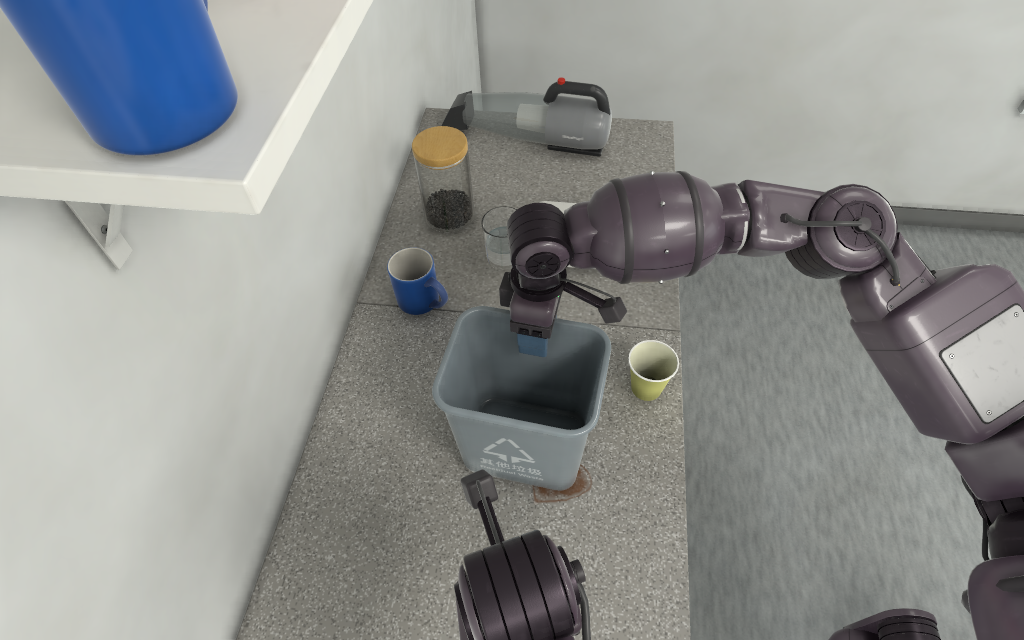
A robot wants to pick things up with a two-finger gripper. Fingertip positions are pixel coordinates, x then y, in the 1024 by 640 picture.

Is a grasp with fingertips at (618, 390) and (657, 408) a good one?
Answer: No

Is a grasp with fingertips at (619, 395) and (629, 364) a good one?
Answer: No

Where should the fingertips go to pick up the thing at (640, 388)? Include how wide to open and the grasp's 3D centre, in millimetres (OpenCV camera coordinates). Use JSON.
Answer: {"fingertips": [[625, 381], [669, 387]], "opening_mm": 67, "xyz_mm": [208, 99, 986]}

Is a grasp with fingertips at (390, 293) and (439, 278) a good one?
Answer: Yes

